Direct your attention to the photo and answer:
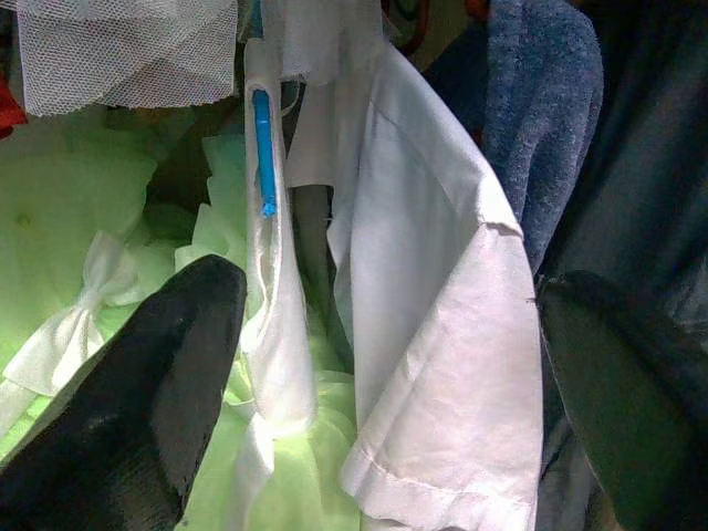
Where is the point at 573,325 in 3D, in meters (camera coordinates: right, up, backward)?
(0.043, -0.012, -0.087)

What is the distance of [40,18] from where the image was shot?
120 mm

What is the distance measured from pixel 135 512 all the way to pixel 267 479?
0.225 m

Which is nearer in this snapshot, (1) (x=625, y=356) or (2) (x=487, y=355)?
(1) (x=625, y=356)

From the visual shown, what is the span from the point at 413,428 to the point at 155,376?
0.161m

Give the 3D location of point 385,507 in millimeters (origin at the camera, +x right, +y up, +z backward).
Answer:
(14, -116, -211)

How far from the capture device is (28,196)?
0.313 metres

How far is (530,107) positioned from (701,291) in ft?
0.655

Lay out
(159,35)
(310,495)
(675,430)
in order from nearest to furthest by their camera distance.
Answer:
(675,430)
(159,35)
(310,495)

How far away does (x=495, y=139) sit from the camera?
222 millimetres

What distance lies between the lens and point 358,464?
8.38 inches

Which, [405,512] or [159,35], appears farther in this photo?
[405,512]

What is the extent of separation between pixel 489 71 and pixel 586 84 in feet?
0.169

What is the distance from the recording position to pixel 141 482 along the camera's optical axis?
2.30 inches

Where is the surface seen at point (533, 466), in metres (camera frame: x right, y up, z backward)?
(0.082, -0.094, -0.205)

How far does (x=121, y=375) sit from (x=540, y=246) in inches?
7.83

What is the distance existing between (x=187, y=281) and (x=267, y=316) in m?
0.173

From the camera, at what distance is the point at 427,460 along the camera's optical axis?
0.204 metres

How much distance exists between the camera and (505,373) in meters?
0.196

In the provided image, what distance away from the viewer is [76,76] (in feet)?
0.433

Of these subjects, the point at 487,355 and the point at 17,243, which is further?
the point at 17,243

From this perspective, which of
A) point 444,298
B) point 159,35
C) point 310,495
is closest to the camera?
point 159,35

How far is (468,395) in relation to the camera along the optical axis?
0.645ft
